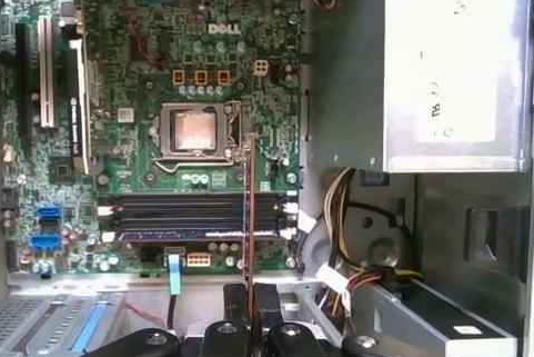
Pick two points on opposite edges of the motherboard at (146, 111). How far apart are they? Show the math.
Real size ≈ 24.4 cm
Opposite edges: (2, 110), (300, 113)
Size in pixels = √((300 - 2)² + (113 - 110)²) = 298 px
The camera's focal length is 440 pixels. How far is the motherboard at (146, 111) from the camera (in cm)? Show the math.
Distance = focal length × real size / size in pixels = 440 × 24.4 / 298 = 36.0 cm
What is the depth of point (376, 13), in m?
0.233
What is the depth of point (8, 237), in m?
0.361
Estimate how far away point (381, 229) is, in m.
0.390
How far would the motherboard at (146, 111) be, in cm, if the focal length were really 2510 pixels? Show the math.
Distance = focal length × real size / size in pixels = 2510 × 24.4 / 298 = 205.5 cm
